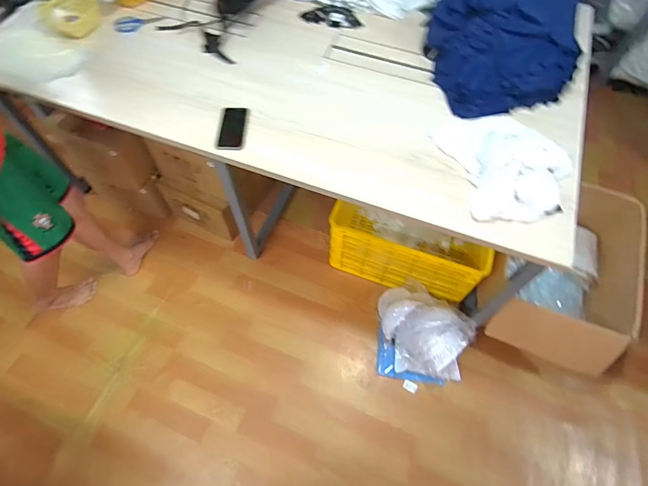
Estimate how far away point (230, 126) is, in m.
1.144
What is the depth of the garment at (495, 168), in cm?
103.8
